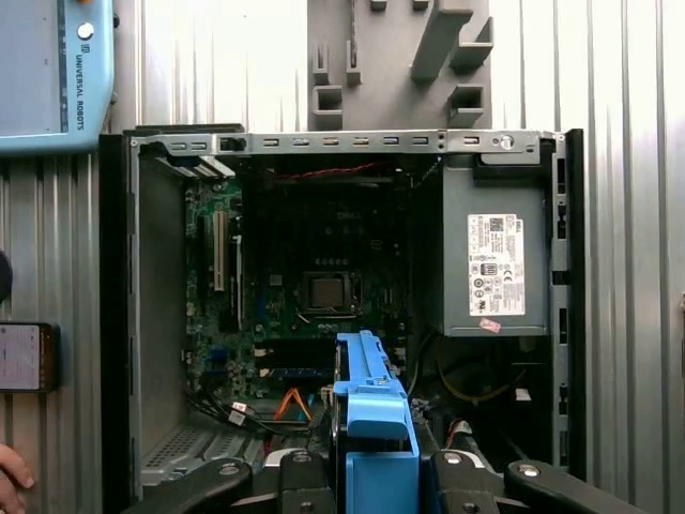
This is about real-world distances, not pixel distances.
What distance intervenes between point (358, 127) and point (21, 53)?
37.6 centimetres

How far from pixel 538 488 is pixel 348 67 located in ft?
1.441

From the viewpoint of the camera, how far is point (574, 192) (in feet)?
1.014

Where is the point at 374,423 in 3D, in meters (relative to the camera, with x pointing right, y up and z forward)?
(0.009, -0.046, 0.121)

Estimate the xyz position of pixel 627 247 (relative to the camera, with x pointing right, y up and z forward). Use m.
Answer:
(0.324, 0.016, 0.475)

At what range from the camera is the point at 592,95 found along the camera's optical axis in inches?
18.81

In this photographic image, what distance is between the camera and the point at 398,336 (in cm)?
46.3

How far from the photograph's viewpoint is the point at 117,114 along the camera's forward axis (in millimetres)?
481

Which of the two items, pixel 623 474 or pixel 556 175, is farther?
pixel 623 474

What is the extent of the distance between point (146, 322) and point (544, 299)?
0.330m

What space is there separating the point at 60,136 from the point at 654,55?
0.664 meters

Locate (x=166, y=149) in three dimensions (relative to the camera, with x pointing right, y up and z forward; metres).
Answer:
(-0.131, 0.083, 0.312)

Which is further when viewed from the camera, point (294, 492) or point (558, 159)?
point (558, 159)

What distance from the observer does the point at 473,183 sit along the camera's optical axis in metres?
0.323

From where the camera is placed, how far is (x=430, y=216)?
1.221ft

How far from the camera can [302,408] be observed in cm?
42.4

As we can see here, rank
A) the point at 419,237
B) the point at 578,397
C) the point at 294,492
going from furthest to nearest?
the point at 419,237
the point at 578,397
the point at 294,492

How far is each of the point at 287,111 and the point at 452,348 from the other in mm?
325

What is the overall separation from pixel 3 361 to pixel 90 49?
0.356 meters

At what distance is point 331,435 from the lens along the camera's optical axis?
0.436 feet

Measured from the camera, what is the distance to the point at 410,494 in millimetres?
119

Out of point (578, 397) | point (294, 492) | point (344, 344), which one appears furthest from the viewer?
point (578, 397)

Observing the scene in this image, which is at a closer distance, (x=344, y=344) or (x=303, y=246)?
(x=344, y=344)
